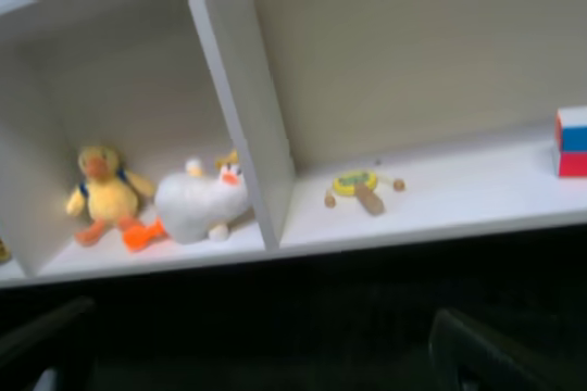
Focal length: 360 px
Q1. gripper to the cube at pixel 577,135: go left or go right?
[A] right
[B] left
A1. [A]

Q2. Identify whether the little yellow drum rattle at pixel 354,184 is left or right of the gripper in the image.
[A] right
[B] left
A2. [A]

Q3. find the forward offset of the cube at pixel 577,135 from the fingertips along the approach axis
[A] 10.5 centimeters
[B] 47.2 centimeters
[C] 22.2 centimeters
[D] 100.0 centimeters
A3. [C]

Q4. Tell me how much farther the gripper must advance to line up with the little yellow drum rattle at pixel 354,184.
[A] 29.1 centimeters
[B] 62.7 centimeters
A4. [A]

